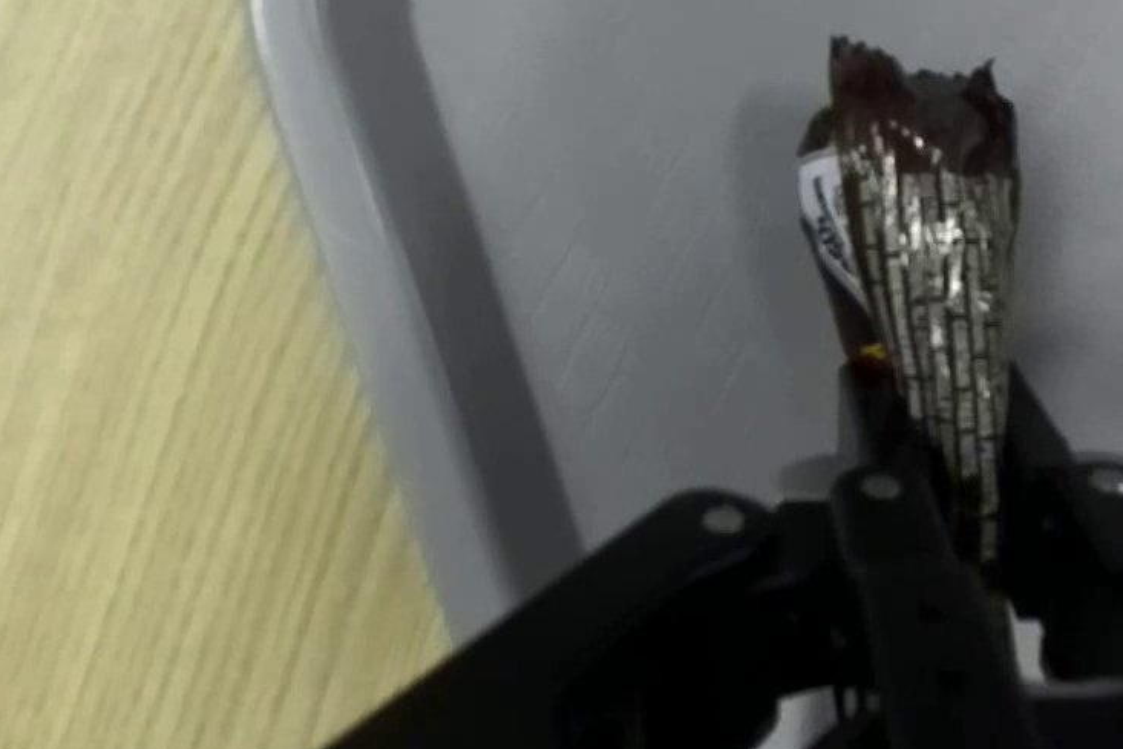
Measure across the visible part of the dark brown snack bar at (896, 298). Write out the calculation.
Physical size ≈ 2.5 cm
Endpoints: (830, 295), (1008, 305)
Size in the image = √((1008 − 830)² + (305 − 295)²) = 178 px
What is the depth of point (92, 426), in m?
0.181
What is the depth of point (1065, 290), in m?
0.180
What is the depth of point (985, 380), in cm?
14.1
